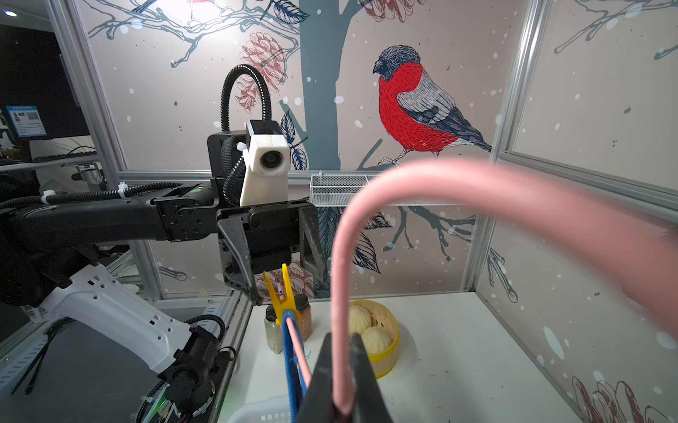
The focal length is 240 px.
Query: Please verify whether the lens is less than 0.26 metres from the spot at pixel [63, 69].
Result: No
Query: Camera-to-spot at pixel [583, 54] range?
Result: 0.483 metres
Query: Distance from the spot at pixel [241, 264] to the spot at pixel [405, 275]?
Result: 0.705 metres
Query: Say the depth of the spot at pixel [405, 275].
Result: 0.819 metres
